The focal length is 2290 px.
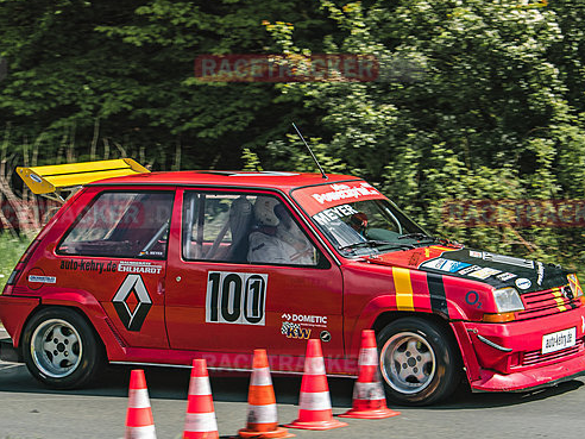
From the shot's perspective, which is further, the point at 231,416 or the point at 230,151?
the point at 230,151

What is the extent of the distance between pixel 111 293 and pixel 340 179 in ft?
8.51

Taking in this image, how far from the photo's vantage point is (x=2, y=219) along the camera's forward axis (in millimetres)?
36137

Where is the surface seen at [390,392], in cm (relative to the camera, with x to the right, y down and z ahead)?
(74, 131, 1734)

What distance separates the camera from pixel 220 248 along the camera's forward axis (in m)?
18.4

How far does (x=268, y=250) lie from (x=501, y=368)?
7.80 feet

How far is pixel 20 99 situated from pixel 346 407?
978 inches

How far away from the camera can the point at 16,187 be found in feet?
138

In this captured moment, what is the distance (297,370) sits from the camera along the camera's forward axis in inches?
697

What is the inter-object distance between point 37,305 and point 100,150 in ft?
73.5

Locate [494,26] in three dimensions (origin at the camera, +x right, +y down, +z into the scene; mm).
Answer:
(2678, -2560, 30443)

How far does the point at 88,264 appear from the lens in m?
19.1

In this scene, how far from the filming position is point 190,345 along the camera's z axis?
18.3 meters

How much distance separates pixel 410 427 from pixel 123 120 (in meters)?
25.6

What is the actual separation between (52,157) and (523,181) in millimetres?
13799

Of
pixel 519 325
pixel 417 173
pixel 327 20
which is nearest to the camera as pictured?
pixel 519 325

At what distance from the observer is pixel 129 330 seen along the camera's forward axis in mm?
18739

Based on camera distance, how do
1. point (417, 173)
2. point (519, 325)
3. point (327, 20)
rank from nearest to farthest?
point (519, 325)
point (417, 173)
point (327, 20)

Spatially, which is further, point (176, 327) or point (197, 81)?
point (197, 81)

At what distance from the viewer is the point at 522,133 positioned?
105 feet

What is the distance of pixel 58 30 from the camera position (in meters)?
41.9

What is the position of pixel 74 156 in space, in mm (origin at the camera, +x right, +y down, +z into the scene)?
(-3929, -1135, 41300)

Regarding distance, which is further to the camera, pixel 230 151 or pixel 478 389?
pixel 230 151
